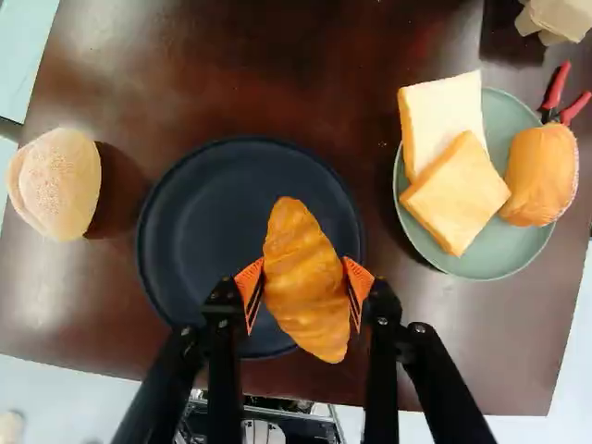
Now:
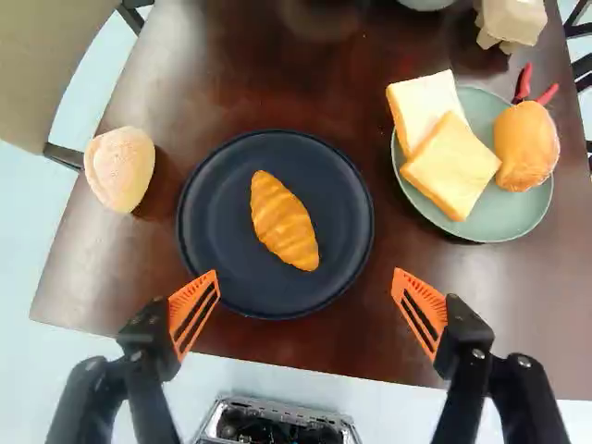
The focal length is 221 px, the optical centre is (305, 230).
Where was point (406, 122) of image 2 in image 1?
[415, 138]
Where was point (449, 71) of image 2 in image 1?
[477, 73]
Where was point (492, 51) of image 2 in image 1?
[529, 37]
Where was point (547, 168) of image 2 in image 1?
[557, 211]
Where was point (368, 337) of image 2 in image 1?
[344, 368]
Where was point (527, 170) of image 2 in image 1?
[537, 211]
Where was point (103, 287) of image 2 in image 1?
[60, 318]
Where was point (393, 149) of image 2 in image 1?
[396, 168]
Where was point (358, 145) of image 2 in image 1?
[355, 158]
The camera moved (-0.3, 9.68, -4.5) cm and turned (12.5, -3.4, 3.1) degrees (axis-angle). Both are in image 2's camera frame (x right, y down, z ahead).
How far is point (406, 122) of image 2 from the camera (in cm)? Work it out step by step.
Same point in image 1: (415, 138)
Lens distortion: small
Corrected for the turn = (415, 138) rotated by (-12.5, 3.4, -3.1) degrees = (420, 183)
Parallax in y = 183 − 122 = 61 px
Pixels from centre = 183 − 230 = -47 px
Depth = (focal length × move down − pixels from centre × move ahead) ÷ parallax = (221 × 9.68 − (-47) × (-4.5)) ÷ 61 = (2139.28 − 211.5) ÷ 61 = 1927.78 ÷ 61 = 31.6 cm
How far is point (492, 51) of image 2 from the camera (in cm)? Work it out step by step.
Same point in image 1: (529, 37)
Lens distortion: too large to triangulate
Depth ≈ 39.5 cm
